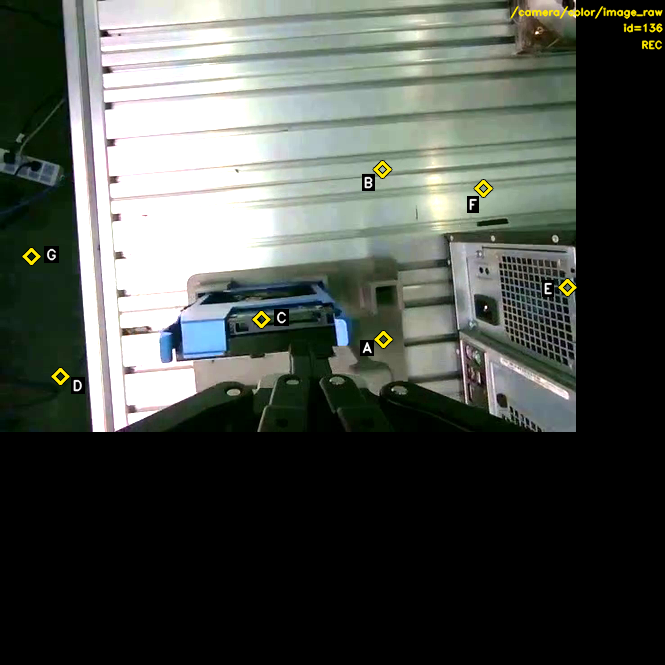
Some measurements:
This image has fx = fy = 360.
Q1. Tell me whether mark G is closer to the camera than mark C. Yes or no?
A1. No.

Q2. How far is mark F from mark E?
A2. Roughly 0.183 metres.

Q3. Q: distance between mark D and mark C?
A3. Roughly 1.266 metres.

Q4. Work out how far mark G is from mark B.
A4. Roughly 1.238 metres.

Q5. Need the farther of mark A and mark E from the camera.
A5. Mark A.

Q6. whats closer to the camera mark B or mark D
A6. Mark B.

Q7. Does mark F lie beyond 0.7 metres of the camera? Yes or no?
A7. No.

